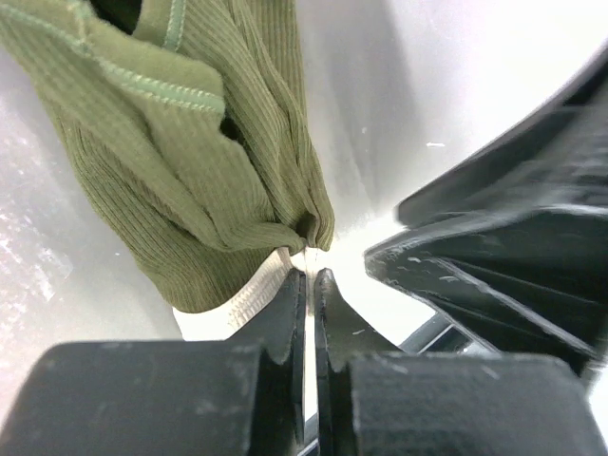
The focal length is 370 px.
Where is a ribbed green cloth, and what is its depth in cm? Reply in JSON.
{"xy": [178, 114], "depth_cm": 9.9}
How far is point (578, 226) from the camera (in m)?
0.09
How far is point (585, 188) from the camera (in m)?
0.07
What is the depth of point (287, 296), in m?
0.11
